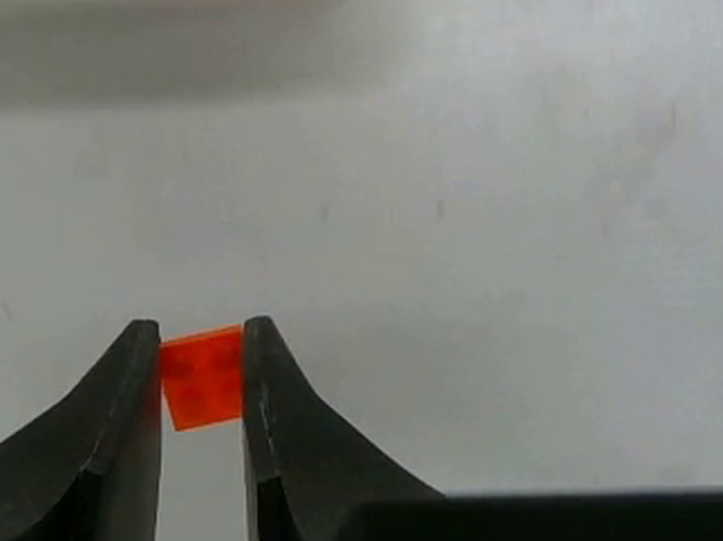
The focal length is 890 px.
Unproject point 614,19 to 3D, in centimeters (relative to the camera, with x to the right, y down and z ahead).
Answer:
(6.9, -6.9, 25.0)

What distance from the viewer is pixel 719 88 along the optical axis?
0.819 feet

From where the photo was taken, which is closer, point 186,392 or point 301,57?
point 186,392

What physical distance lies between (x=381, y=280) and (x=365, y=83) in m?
0.057

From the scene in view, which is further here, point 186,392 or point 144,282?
point 144,282

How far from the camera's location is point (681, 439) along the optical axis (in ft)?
0.847

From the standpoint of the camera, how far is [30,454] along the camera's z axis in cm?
8.6

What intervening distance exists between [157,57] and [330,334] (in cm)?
9.9

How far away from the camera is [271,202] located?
263 millimetres

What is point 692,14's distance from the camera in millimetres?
248

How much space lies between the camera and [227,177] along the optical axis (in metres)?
0.263

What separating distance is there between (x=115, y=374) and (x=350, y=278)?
0.154m

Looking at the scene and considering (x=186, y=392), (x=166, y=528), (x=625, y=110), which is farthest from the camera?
(x=166, y=528)

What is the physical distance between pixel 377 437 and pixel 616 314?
0.076 m

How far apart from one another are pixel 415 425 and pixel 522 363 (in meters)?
0.036

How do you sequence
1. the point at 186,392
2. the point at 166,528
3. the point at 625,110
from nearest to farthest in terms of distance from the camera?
the point at 186,392
the point at 625,110
the point at 166,528

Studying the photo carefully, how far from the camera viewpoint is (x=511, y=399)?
261mm

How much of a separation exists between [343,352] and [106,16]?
125mm

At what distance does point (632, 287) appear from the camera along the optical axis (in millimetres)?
256

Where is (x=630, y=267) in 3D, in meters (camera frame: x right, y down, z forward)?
(0.073, -0.001, 0.256)

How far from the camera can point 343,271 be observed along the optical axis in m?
0.263

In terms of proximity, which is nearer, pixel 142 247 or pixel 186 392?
pixel 186 392

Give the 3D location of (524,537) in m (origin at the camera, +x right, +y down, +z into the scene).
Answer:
(0.006, 0.010, 0.035)
